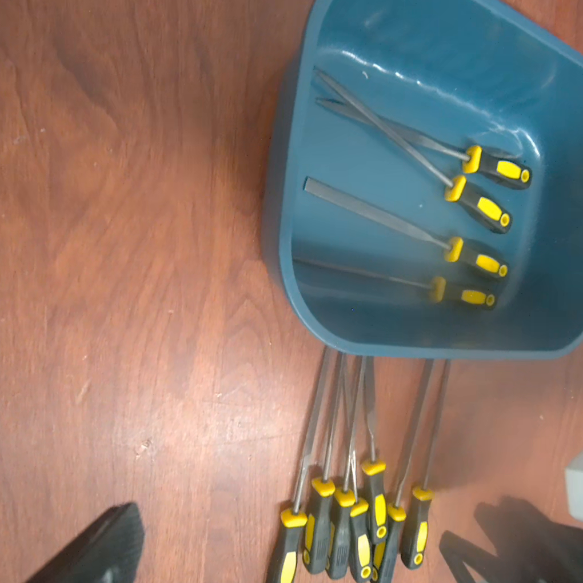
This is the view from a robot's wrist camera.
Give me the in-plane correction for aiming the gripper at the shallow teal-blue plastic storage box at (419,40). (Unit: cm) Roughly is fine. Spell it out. Five centimetres right; eleven centimetres up.
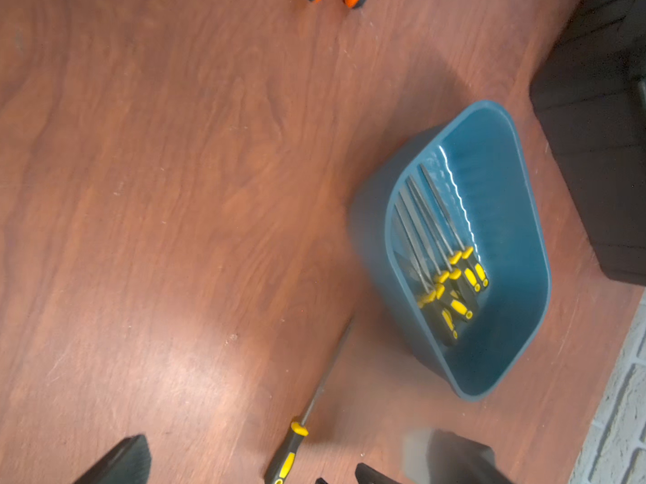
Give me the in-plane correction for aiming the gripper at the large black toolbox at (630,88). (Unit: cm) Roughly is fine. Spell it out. Thirty-two centimetres right; ten centimetres up.
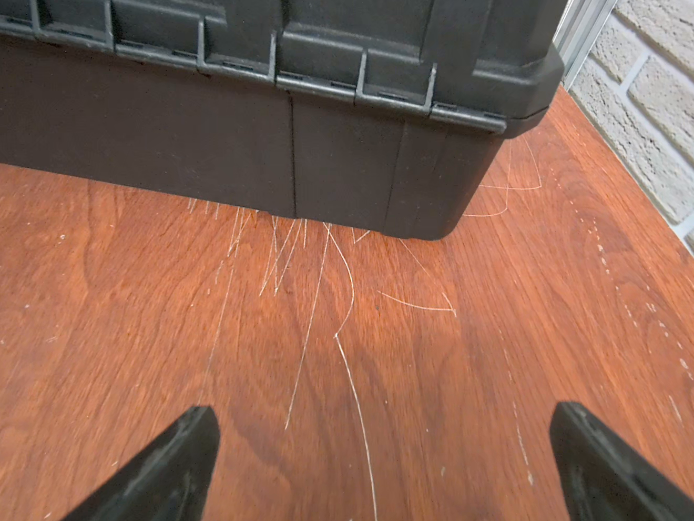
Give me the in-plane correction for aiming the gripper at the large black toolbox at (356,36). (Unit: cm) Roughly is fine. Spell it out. One centimetre left; nine centimetres up.
